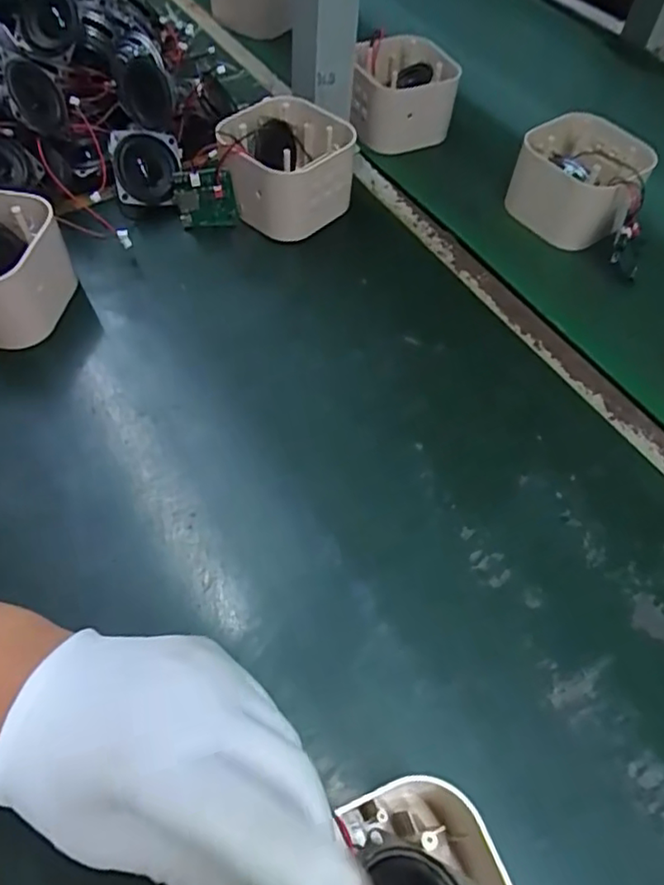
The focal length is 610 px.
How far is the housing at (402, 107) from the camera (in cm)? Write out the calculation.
Edges: (404, 35), (404, 153)
Physical span ≈ 11.0 cm
Span in pixels = 153 − 35 = 118 px
Depth = focal length × physical span ÷ span in pixels = 610 × 11.0 ÷ 118 = 56.9 cm
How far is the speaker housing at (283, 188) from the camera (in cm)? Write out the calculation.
Edges: (285, 94), (285, 243)
Physical span ≈ 11.7 cm
Span in pixels = 243 − 94 = 149 px
Depth = focal length × physical span ÷ span in pixels = 610 × 11.7 ÷ 149 = 47.9 cm
